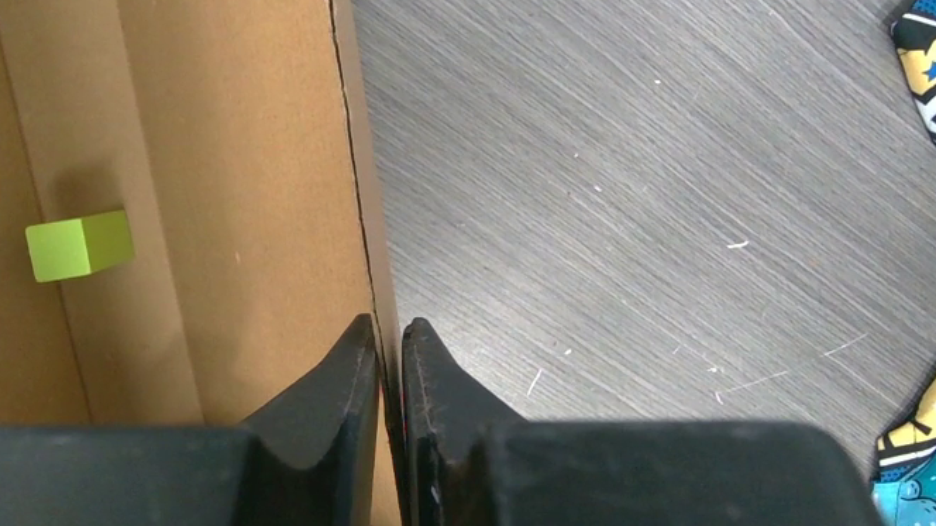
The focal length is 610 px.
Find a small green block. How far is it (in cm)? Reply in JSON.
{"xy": [76, 246], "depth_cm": 25.8}
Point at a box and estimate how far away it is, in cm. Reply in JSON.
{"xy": [81, 62], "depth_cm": 27.4}
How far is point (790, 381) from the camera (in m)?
0.352
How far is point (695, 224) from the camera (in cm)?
33.5
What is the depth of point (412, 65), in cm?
31.1
